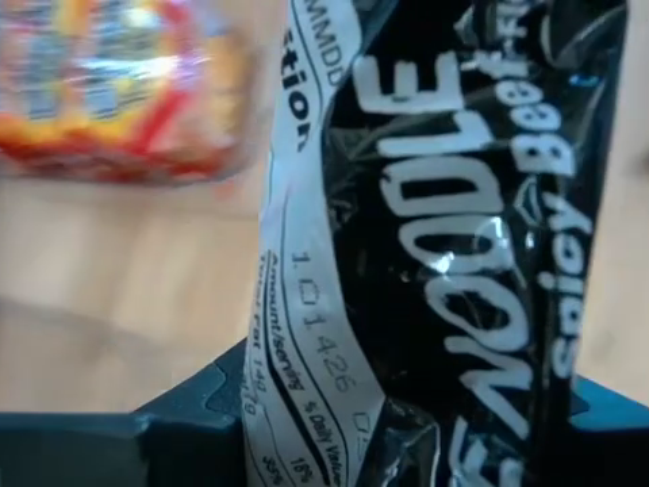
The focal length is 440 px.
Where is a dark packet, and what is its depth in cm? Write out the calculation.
Location: (438, 156)
Edge pixels: (261, 220), (587, 262)
Span in pixels = sqrt((587 - 261)**2 + (262 - 220)**2) = 329 px
Physical span ~ 4.2 cm
Depth = focal length * physical span / span in pixels = 440 * 4.2 / 329 = 5.6 cm
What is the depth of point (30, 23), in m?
0.27
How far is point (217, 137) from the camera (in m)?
0.31
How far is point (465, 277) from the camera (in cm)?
5.2
